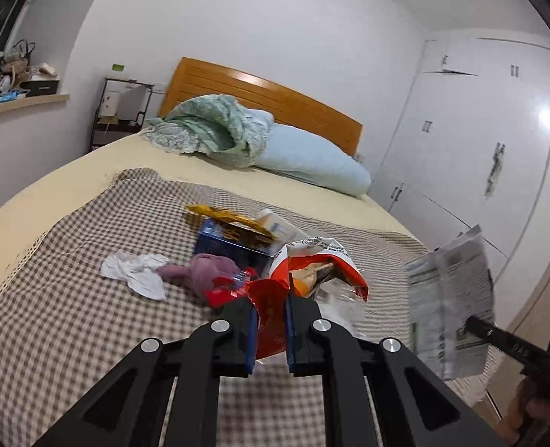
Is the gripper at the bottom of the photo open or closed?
Nearly closed

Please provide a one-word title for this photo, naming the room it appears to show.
Bedroom

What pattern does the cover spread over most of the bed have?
It has a small checked pattern in dark and light tones.

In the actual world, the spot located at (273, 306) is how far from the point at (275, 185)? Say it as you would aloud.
ninety-eight centimetres

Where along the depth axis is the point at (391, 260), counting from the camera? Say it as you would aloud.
seventy-six centimetres

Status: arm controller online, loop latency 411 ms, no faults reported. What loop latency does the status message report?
411 ms

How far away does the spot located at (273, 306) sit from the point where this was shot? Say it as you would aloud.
eleven centimetres

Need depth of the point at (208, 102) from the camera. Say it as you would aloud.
ninety-two centimetres

